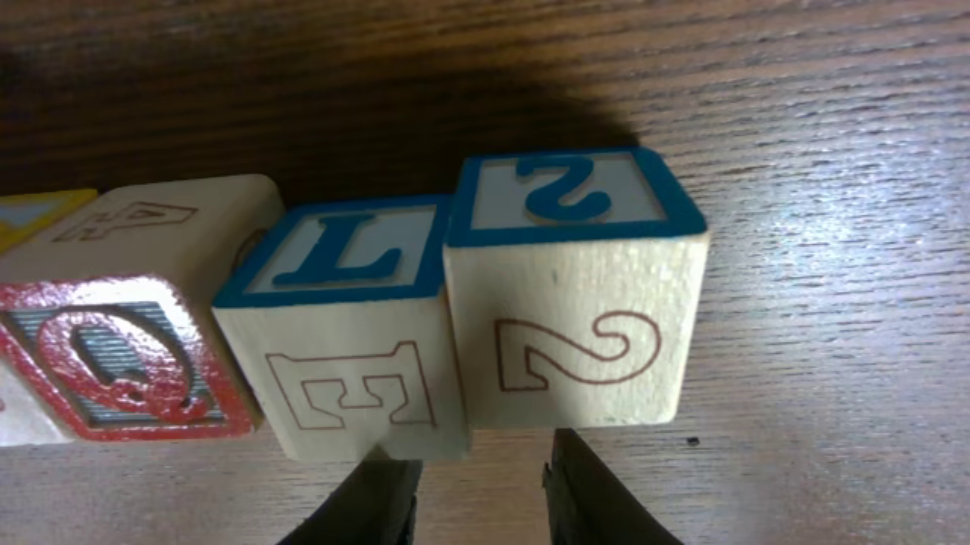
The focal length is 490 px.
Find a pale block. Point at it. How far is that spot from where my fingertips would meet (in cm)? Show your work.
Where the fingertips would meet: pixel (479, 451), depth ≈ 9.5 cm
Pale block: pixel (578, 244), depth ≈ 5.3 cm
Ahead = object depth − fingertip depth = 5.3 − 9.5 = -4.2 cm
Right of the fingertips ≈ 1.1 cm
Down from the fingertips ≈ -3.8 cm
Distance = √(ahead² + right² + down²) = √((-4.2)² + 1.1² + (-3.8)²) = 5.8 cm
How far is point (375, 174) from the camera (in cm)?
8.2
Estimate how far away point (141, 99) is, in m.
0.08
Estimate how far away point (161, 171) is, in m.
0.08
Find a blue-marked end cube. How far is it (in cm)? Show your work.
Location: (564, 196)
Edges: (454, 201), (683, 190)
Size in pixels = √((683 − 454)² + (201 − 190)²) = 229 px
True size ≈ 2.9 cm
Depth = focal length × true size / size in pixels = 490 × 2.9 / 229 = 6.2 cm
